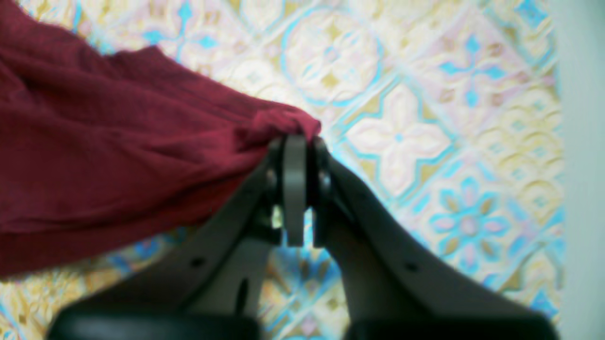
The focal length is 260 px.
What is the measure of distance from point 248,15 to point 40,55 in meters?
0.148

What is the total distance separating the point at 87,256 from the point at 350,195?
0.180 metres

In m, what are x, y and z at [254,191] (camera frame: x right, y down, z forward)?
(-0.016, 0.007, 0.085)

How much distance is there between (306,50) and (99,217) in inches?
7.54

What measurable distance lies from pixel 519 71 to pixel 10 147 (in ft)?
1.293

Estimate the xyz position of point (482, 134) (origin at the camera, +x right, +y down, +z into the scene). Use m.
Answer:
(0.151, -0.030, 0.215)

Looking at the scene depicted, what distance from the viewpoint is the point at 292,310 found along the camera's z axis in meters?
0.188

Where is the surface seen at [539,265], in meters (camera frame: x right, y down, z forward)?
(0.192, 0.076, 0.206)

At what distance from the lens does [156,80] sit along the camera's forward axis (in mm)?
180

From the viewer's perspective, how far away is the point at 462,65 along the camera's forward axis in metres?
0.222

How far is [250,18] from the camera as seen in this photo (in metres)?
0.212

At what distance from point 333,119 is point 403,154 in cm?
6.3

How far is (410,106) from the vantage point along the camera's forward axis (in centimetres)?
21.3

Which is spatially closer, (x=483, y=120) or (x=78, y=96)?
(x=78, y=96)

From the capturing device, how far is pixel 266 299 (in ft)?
0.615

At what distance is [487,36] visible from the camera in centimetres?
22.7

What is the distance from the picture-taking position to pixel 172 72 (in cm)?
17.9

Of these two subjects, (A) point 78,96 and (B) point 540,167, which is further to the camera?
(B) point 540,167

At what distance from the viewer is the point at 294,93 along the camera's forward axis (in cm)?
20.7

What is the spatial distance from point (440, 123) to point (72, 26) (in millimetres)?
305

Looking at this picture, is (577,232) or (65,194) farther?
(577,232)
